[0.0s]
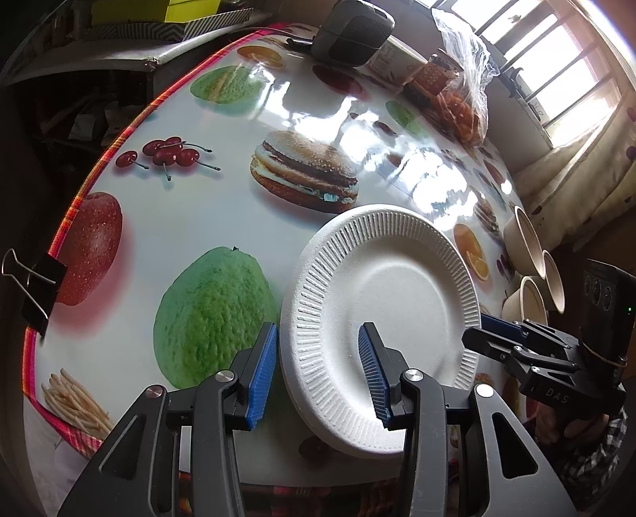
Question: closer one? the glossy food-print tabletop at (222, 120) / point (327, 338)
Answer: Point (327, 338).

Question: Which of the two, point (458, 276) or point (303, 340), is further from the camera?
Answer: Point (458, 276).

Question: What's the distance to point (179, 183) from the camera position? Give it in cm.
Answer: 14.4 centimetres.

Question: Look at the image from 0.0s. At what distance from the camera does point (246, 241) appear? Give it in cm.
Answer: 15.2 centimetres.

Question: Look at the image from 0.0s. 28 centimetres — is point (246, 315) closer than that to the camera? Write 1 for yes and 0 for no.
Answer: 1

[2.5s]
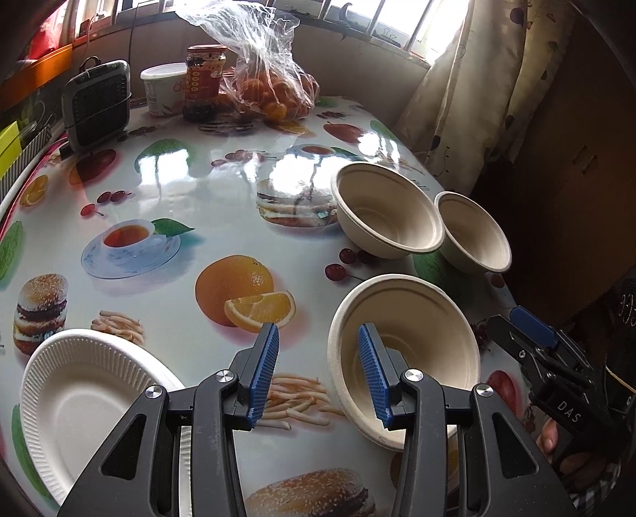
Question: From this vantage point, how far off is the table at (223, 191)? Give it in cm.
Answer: 24.5 centimetres.

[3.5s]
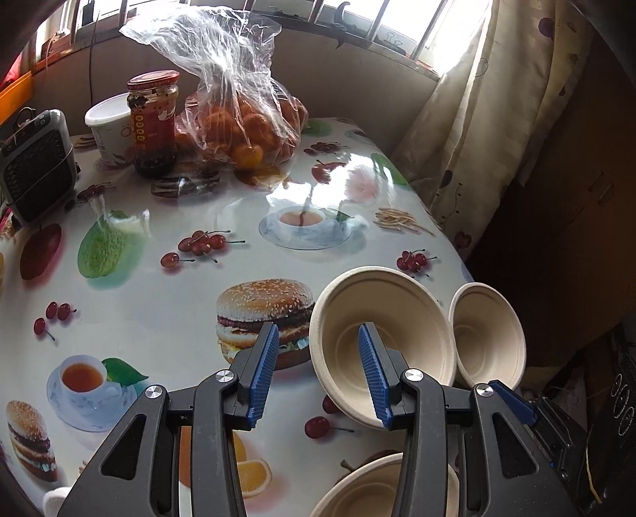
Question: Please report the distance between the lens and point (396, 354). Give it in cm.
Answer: 9.1 centimetres.

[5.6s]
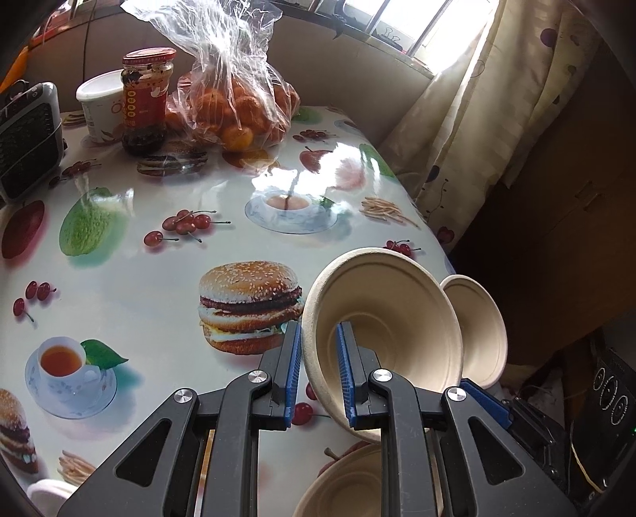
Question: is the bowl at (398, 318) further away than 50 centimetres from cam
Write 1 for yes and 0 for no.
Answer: 0

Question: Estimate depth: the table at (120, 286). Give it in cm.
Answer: 15.5 centimetres.

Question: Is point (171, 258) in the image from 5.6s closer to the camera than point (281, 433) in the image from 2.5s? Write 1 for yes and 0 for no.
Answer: 0

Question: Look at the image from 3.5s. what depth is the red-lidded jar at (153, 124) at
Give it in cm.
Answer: 19.9 centimetres.

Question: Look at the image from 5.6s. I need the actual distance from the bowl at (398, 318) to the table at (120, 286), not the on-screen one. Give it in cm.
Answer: 23.5 centimetres.

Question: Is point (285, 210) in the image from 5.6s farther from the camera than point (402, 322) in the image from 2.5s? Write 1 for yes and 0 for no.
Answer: 1

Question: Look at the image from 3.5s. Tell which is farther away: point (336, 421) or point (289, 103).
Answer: Point (289, 103).

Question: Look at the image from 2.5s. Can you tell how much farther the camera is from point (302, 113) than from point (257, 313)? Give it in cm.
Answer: 19.6 centimetres.

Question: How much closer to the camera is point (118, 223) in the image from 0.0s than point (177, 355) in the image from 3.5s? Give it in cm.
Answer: 4.5 centimetres.

